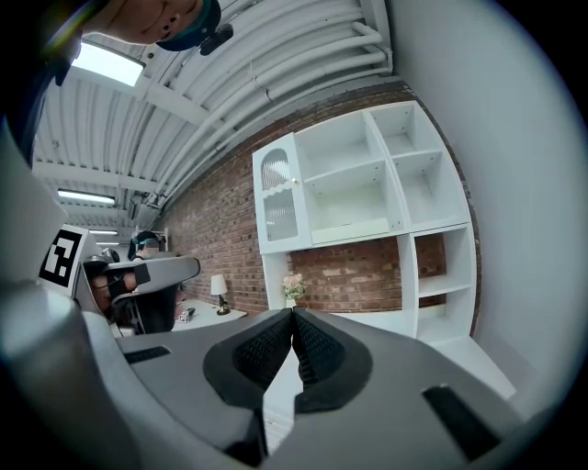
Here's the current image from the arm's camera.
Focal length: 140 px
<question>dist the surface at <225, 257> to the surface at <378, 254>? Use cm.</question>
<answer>In the real scene, the surface at <225, 257> and the surface at <378, 254> are separated by 140.5 cm, point to point.</answer>
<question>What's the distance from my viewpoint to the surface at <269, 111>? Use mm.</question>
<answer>The depth of the surface at <269, 111> is 1080 mm.</answer>
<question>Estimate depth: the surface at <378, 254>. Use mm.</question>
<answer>The surface at <378, 254> sits 761 mm from the camera.</answer>
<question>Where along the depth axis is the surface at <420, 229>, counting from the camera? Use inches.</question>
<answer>From where the picture was taken, the surface at <420, 229> is about 17.2 in away.</answer>
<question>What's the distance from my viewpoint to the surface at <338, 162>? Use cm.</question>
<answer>From where the picture was taken, the surface at <338, 162> is about 83.8 cm away.</answer>
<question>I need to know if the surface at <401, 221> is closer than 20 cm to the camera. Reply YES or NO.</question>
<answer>NO</answer>
